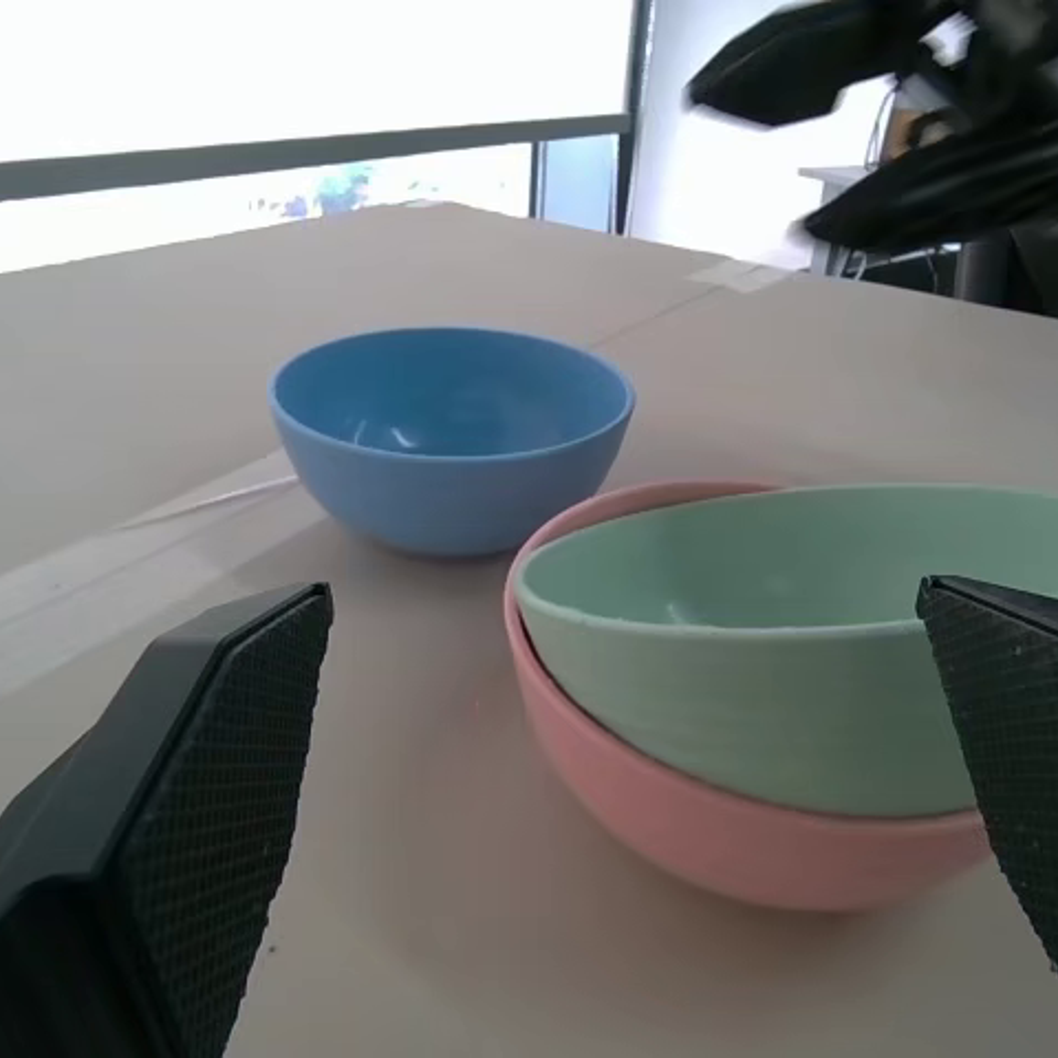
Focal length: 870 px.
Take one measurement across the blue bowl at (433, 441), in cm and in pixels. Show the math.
Actual size ~ 12.2 cm
Edges: (283, 441), (620, 441)
Size in the image = 620 - 283 = 337 px
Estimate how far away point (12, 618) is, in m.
0.302
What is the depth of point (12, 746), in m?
0.250
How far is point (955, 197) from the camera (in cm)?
21.6
